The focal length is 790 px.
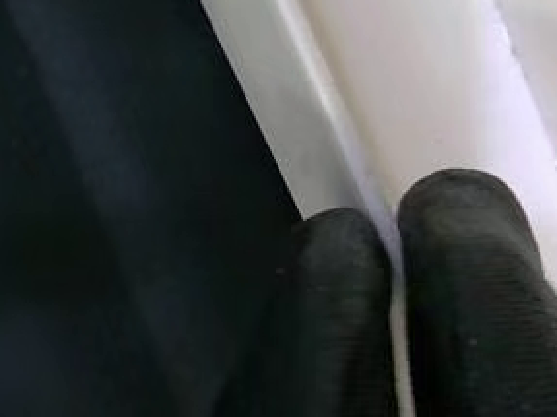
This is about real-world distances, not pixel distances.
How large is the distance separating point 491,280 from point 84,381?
9.3cm

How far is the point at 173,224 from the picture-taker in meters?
0.14

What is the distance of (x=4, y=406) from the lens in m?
0.14

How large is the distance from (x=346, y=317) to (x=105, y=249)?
80mm

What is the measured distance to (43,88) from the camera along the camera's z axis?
13.8 centimetres

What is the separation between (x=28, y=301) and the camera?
14.1cm

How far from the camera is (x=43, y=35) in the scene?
13.7 cm

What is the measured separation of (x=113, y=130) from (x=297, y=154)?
3.6cm

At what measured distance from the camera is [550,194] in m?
0.16

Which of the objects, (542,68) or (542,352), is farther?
(542,68)

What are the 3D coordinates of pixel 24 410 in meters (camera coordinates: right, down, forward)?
(-0.043, 0.034, 0.141)

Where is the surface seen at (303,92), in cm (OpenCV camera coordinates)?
(0.4, -1.7, 11.5)

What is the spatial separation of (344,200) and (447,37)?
5.9cm

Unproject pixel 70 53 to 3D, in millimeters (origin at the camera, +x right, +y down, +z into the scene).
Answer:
(-36, -27, 137)

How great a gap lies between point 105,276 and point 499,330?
0.09m

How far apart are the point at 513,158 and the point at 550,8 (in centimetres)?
3.3

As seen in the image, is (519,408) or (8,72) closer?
(519,408)

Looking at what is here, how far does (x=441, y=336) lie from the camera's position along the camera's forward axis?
0.229ft

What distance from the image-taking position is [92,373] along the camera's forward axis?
0.473 ft

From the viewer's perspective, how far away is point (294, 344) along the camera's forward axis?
2.71 inches

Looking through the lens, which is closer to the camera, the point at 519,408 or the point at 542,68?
the point at 519,408
